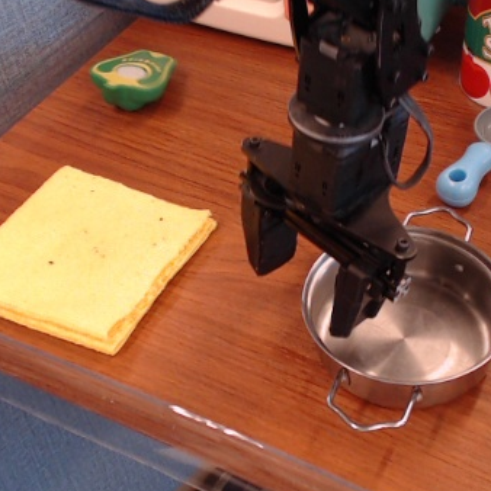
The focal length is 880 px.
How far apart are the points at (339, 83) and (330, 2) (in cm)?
4.0
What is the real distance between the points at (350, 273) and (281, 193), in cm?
5.9
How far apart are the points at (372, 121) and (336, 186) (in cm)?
3.2
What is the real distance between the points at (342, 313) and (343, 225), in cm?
4.6
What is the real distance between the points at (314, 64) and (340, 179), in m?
0.051
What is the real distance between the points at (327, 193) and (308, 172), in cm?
1.3
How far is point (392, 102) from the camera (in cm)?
35.2
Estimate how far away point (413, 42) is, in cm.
34.1
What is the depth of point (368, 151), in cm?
37.3
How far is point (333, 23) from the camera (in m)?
0.345
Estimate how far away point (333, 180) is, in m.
0.369
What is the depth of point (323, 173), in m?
0.372
